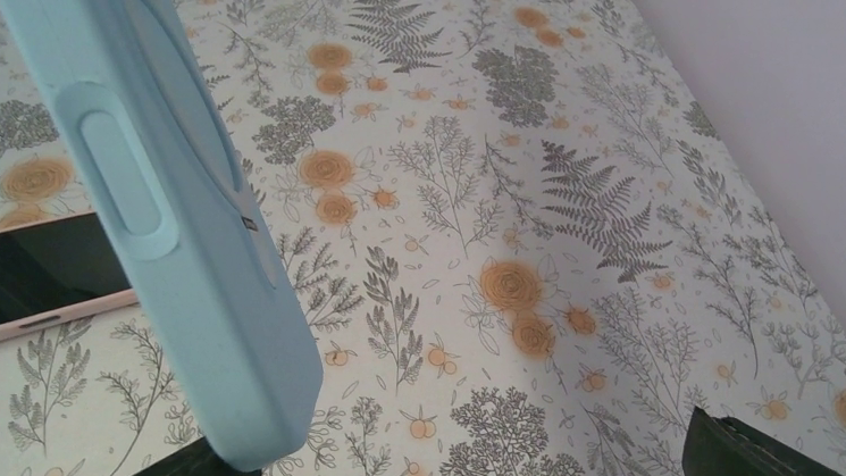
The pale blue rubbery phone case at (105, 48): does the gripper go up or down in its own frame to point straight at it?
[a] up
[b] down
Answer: [a]
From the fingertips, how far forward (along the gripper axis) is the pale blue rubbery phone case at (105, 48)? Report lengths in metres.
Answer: 0.006 metres
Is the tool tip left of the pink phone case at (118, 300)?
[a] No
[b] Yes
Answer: [a]
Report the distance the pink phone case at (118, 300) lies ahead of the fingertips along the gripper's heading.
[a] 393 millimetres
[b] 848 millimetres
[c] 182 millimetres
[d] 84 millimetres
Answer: [c]
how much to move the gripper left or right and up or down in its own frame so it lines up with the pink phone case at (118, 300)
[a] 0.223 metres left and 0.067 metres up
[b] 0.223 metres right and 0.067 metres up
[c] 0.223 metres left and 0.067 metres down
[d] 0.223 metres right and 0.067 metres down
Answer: [c]
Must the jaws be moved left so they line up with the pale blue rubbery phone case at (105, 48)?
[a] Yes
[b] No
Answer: [a]
